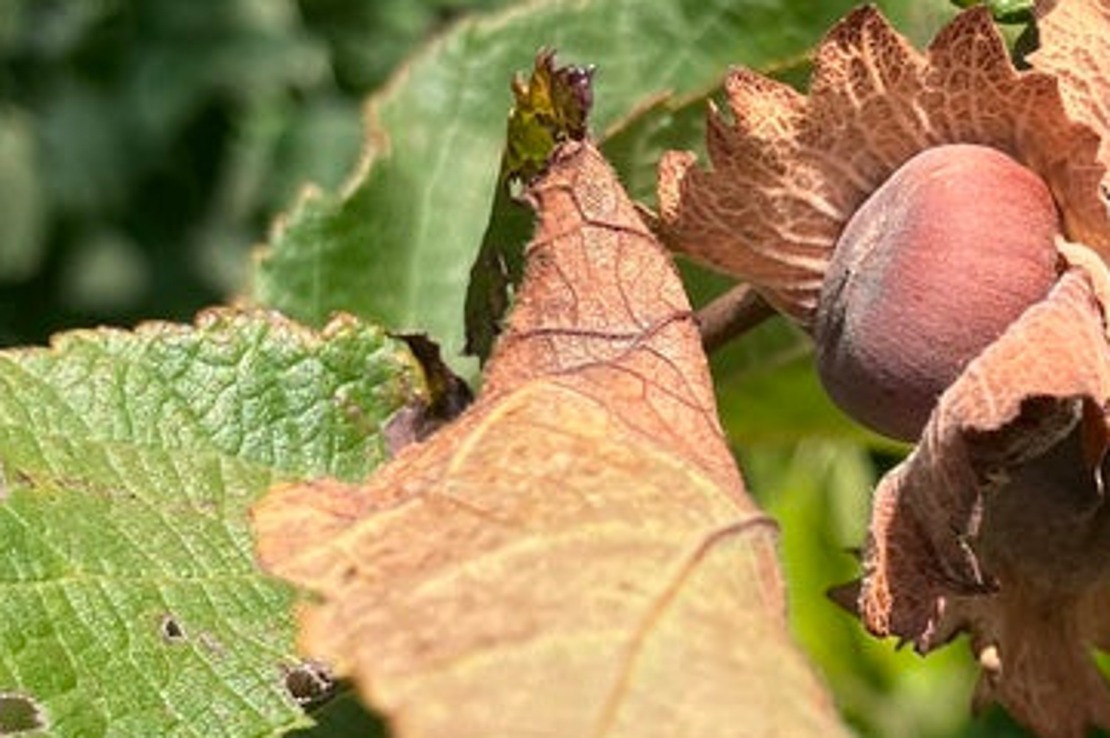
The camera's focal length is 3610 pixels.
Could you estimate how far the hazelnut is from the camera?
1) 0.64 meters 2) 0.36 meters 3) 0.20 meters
3
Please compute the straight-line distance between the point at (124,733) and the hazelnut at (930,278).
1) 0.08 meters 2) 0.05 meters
2
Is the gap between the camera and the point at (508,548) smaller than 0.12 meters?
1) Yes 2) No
2
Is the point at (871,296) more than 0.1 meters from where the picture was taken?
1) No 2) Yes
2
